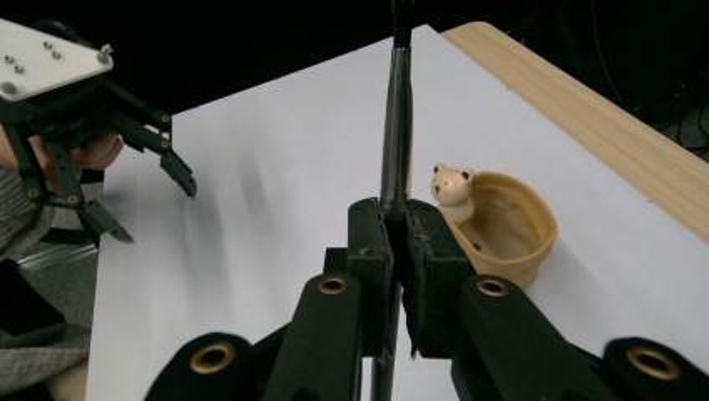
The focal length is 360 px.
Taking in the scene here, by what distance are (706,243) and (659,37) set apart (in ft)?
3.746

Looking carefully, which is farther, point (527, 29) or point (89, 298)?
point (527, 29)

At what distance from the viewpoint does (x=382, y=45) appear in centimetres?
55.1

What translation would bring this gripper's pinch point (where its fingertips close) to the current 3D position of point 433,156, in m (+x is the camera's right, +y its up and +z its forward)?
(0.077, 0.054, 0.281)

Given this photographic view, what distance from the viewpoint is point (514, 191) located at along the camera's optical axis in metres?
0.266

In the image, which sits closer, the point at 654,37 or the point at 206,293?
the point at 206,293

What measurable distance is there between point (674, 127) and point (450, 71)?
1232 millimetres

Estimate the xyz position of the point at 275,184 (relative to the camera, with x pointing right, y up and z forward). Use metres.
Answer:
(-0.088, 0.018, 0.407)

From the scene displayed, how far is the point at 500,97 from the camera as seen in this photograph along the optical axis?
1.427ft

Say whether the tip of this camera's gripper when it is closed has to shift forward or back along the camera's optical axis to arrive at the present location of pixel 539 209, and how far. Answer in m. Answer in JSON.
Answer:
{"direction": "forward", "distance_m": 0.138}

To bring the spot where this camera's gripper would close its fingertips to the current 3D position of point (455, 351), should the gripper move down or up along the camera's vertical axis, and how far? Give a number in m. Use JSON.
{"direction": "down", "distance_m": 0.025}

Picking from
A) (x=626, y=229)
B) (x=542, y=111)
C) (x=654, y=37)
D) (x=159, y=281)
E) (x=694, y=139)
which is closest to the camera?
(x=626, y=229)

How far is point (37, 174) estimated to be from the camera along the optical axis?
0.253 meters

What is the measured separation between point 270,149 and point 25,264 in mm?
1305

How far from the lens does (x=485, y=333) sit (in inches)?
2.37

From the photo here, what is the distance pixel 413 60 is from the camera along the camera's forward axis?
512mm

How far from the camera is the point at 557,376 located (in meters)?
0.049

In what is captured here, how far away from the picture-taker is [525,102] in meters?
0.424

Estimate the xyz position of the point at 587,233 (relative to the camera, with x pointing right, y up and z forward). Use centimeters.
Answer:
(20.0, -2.8, 31.0)

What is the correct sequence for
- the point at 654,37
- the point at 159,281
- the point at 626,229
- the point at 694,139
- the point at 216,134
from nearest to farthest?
the point at 626,229 → the point at 159,281 → the point at 216,134 → the point at 654,37 → the point at 694,139

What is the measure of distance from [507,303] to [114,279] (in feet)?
1.320

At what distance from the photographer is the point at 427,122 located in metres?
0.428

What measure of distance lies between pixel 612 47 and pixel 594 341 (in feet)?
4.300

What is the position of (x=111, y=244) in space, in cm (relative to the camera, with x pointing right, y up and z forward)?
(-26.3, -4.8, 39.1)

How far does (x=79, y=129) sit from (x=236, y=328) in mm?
199

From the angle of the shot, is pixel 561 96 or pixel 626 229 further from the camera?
pixel 561 96

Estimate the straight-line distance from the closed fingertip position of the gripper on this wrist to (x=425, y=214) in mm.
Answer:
17
